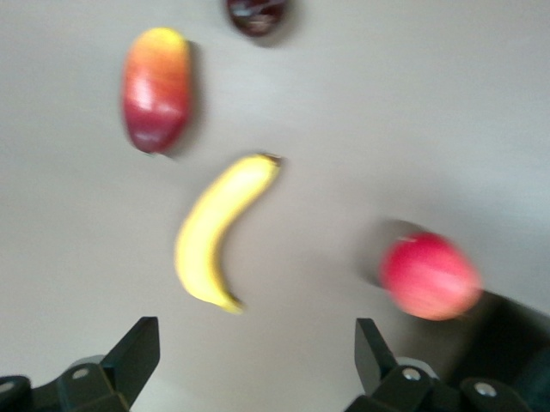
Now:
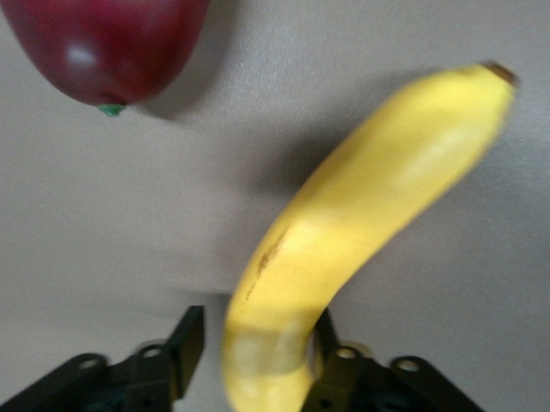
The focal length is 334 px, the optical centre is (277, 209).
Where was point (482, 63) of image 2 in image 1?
[283, 155]
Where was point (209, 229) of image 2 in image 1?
[178, 201]
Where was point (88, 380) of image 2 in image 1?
on the gripper
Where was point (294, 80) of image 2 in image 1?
[217, 149]
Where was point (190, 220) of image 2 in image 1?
[171, 196]
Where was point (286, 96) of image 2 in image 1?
[213, 154]
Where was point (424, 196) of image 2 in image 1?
[244, 199]
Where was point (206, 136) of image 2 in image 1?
[182, 164]
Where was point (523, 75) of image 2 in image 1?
[298, 162]
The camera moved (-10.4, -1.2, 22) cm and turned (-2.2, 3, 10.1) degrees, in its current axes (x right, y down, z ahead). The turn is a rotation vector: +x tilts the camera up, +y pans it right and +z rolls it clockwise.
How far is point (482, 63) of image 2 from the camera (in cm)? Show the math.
Match in image 1: (283, 155)
Lens distortion: small
With the camera's turn undone = (283, 155) rotated by (2.2, -3, -10.1) degrees = (255, 143)
Disparity in x = 255 - 482 = -227 px
Pixels from centre = 255 - 277 = -22 px
Depth = (focal length * move right - pixels from centre * move ahead) / disparity = (334 * (-10.4) - (-22) * 22) / (-227) = (-3473.6 - (-484)) / (-227) = -2989.6 / (-227) = 13.2 cm
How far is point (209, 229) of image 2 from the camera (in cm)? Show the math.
Match in image 1: (178, 201)
Lens distortion: small
With the camera's turn undone = (178, 201) rotated by (2.2, -3, -10.1) degrees = (158, 207)
Disparity in x = 158 - 209 = -51 px
Pixels from centre = 158 - 277 = -119 px
Depth = (focal length * move right - pixels from centre * move ahead) / disparity = (334 * (-10.4) - (-119) * 22) / (-51) = (-3473.6 - (-2618)) / (-51) = -855.6 / (-51) = 16.8 cm
